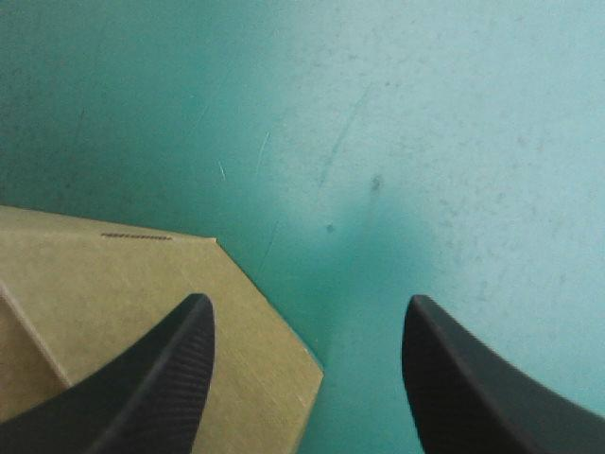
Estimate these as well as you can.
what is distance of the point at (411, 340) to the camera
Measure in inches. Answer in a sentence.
The photo places the point at (411, 340) at a depth of 4.4 inches.
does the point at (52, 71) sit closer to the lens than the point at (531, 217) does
No.
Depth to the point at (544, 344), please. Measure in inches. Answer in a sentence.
From where the picture was taken, the point at (544, 344) is about 10.1 inches away.
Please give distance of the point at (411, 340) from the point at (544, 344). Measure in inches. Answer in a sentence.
Taking depth into account, the point at (411, 340) and the point at (544, 344) are 7.3 inches apart.
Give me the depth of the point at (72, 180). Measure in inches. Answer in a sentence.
In this image, the depth of the point at (72, 180) is roughly 12.0 inches.
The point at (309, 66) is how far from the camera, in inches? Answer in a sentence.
Measured from the camera, the point at (309, 66) is 10.9 inches away.
